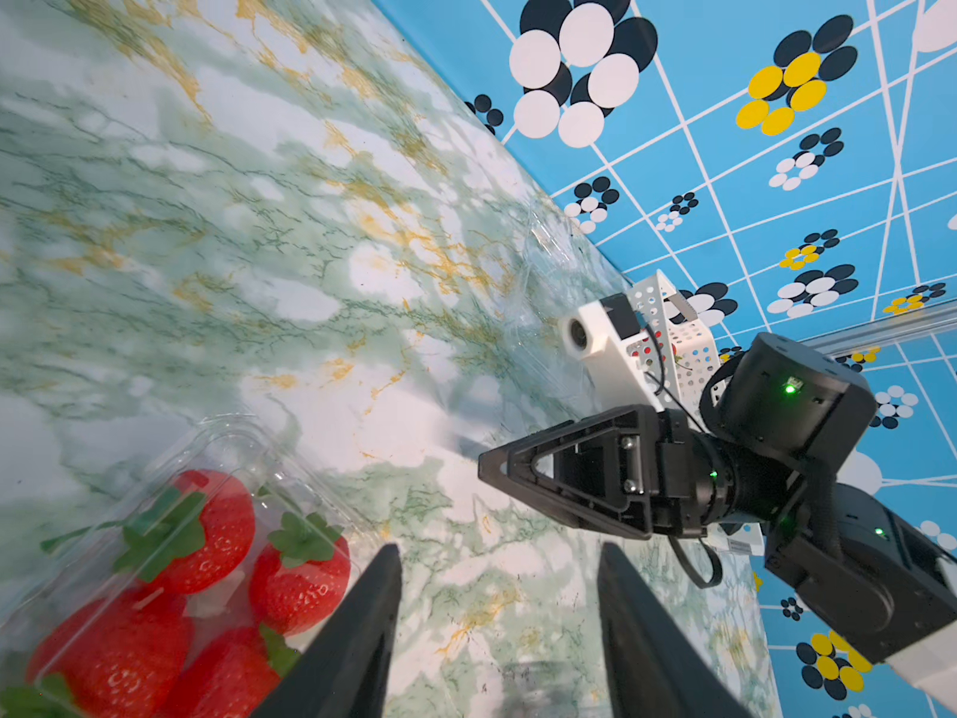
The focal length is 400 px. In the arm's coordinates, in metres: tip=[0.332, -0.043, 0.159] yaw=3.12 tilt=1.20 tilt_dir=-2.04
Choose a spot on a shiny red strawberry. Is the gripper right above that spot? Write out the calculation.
Shiny red strawberry: at (120, 664)
Going straight down, the gripper lands at: (278, 574)
Offset right in the image ≈ -0.044 m
Offset up in the image ≈ -0.022 m
Image right, in the arm's axes = (cos(yaw), sin(yaw)) = (cos(3.12), sin(3.12)) = (-1.000, 0.022)
Image up, in the arm's axes = (-sin(yaw), cos(yaw)) = (-0.022, -1.000)
Move = offset right × image right + offset up × image up = -0.044 × (-1.000, 0.022) + (-0.022) × (-0.022, -1.000) = (0.044, 0.021) m
New position = tip + move = (0.332, -0.043) + (0.044, 0.021) = (0.376, -0.022) m
Distance to move = √(0.044² + 0.021²) = 0.049 m
Lined up (within 0.02 m)? 0.049 ≥ 0.02, so no
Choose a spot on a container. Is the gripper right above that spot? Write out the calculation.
Container: at (171, 611)
Going straight down, the gripper lands at: (278, 574)
Offset right in the image ≈ -0.033 m
Offset up in the image ≈ -0.011 m
Image right, in the arm's axes = (cos(yaw), sin(yaw)) = (cos(3.12), sin(3.12)) = (-1.000, 0.022)
Image up, in the arm's axes = (-sin(yaw), cos(yaw)) = (-0.022, -1.000)
Move = offset right × image right + offset up × image up = -0.033 × (-1.000, 0.022) + (-0.011) × (-0.022, -1.000) = (0.033, 0.010) m
New position = tip + move = (0.332, -0.043) + (0.033, 0.010) = (0.365, -0.033) m
Distance to move = √(0.033² + 0.010²) = 0.034 m
Lined up (within 0.02 m)? 0.034 ≥ 0.02, so no
